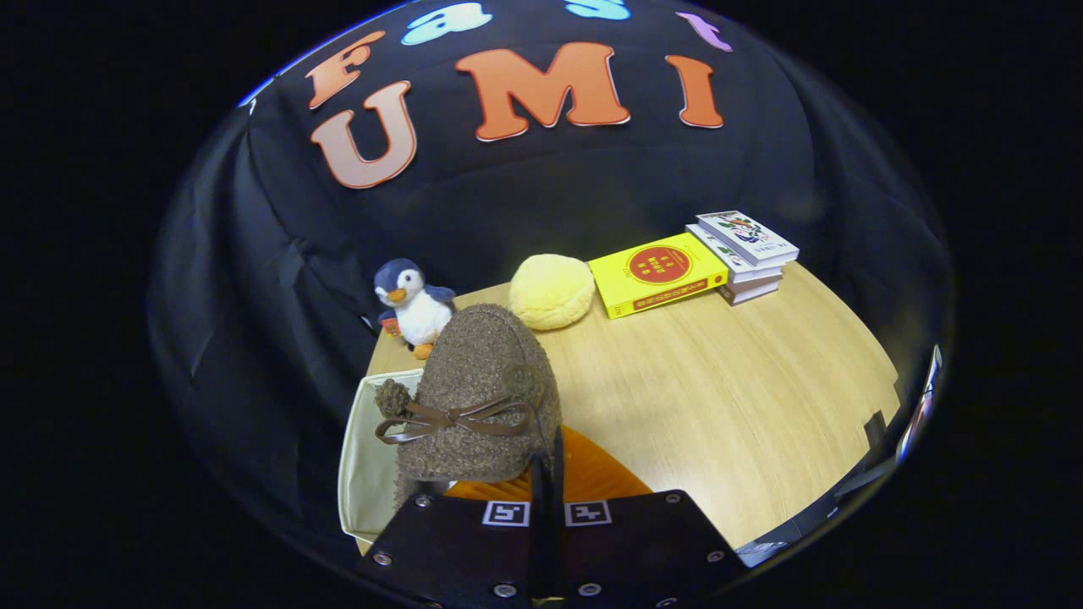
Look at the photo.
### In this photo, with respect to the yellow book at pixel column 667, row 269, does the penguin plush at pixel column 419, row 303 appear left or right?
left

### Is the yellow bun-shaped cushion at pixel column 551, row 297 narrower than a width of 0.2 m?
yes

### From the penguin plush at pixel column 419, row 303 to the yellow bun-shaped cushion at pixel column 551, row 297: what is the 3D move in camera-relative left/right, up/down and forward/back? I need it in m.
right: 0.262 / up: 0.008 / back: 0.028

